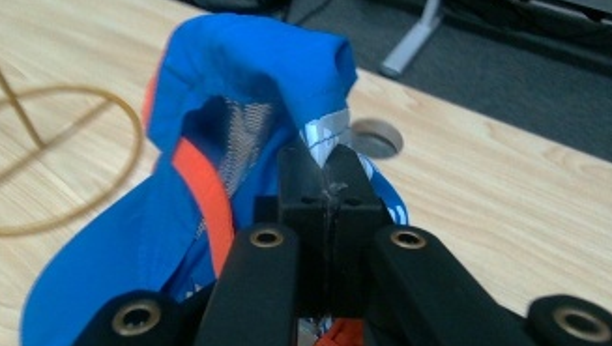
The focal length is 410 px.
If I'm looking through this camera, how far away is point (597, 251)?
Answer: 309 mm
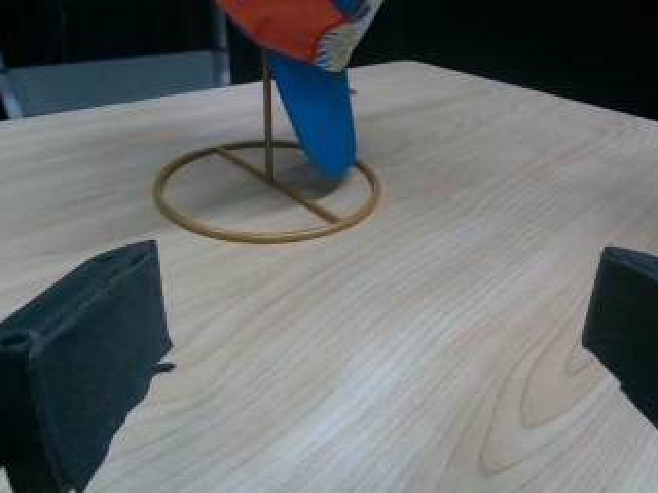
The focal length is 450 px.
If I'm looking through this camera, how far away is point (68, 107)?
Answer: 1573 mm
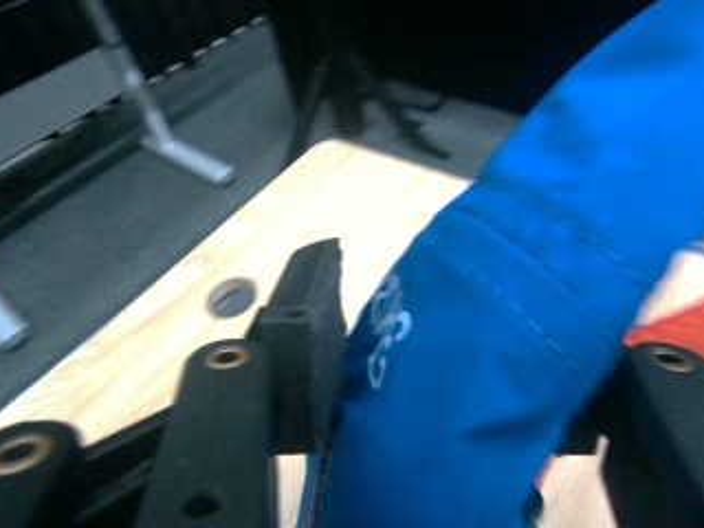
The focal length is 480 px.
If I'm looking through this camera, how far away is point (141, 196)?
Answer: 1669 mm
